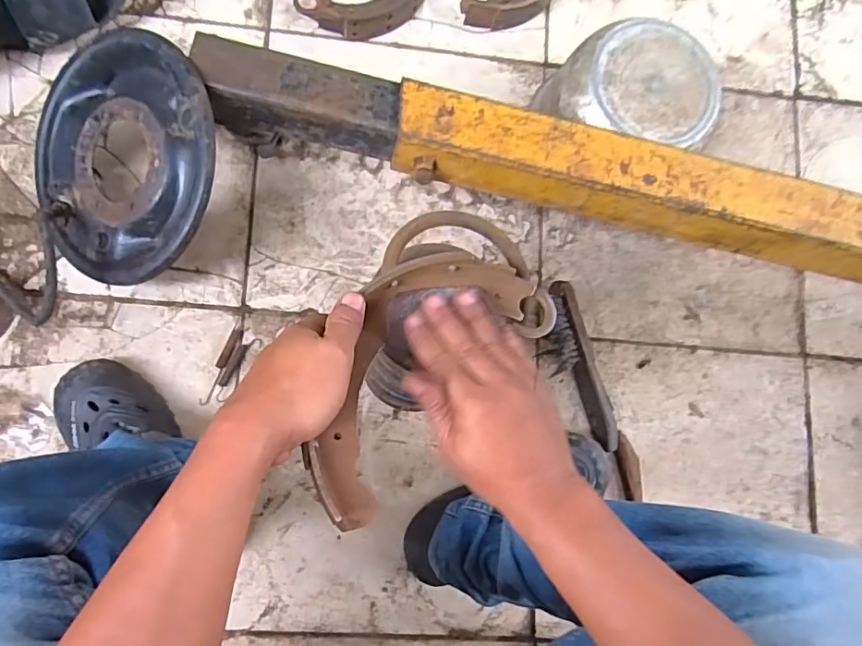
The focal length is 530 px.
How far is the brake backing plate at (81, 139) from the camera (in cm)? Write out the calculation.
Opposite edges: (125, 28), (125, 285)
Physical size parallel to the image plane: about 29.5 cm
Apparent size = 285 - 28 = 257 px
Distance from the camera = focal length * physical size / apparent size = 530 * 29.5 / 257 = 60.8 cm
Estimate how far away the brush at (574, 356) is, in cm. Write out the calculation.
Opposite edges: (554, 281), (610, 453)
Physical size parallel to the image plane: about 24.7 cm
Apparent size = sqrt((610 - 554)^2 + (453 - 281)^2) = 181 px
Distance from the camera = focal length * physical size / apparent size = 530 * 24.7 / 181 = 72.3 cm
